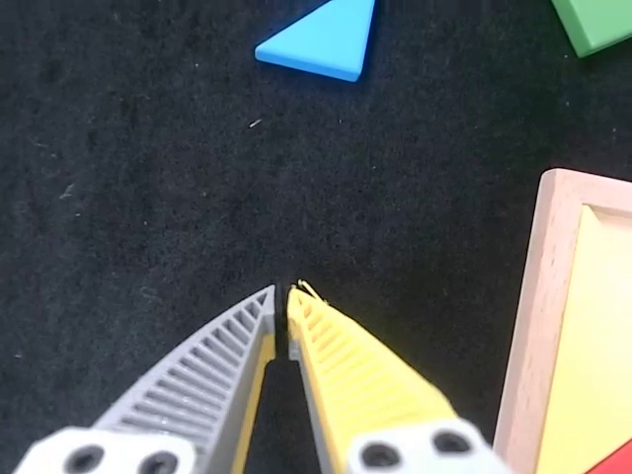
Q1. how far apart the light blue triangle at <321, 40> and the surface at <360, 140>
Tell me briefly.
A1. The distance of the light blue triangle at <321, 40> from the surface at <360, 140> is about 3.3cm.

Q2. how far apart the surface at <468, 54> and the surface at <167, 315>
Tell me briefly.
A2. The distance of the surface at <468, 54> from the surface at <167, 315> is about 12.8cm.

Q3. how far apart the surface at <626, 77> and the surface at <33, 358>
Tell me briefly.
A3. The distance of the surface at <626, 77> from the surface at <33, 358> is about 21.2cm.

Q4. how far apart the surface at <603, 251> and the surface at <118, 314>
Tell me briefly.
A4. The distance of the surface at <603, 251> from the surface at <118, 314> is about 15.3cm.

Q5. Need depth of the light blue triangle at <321, 40> from the camera. Tell me briefly.
A5. The estimated depth of the light blue triangle at <321, 40> from the camera is 14.0cm.

Q6. How far off is the surface at <603, 251> from whoever took this picture? Tell me briefly.
A6. The surface at <603, 251> lies at roughly 14.2cm from the camera.

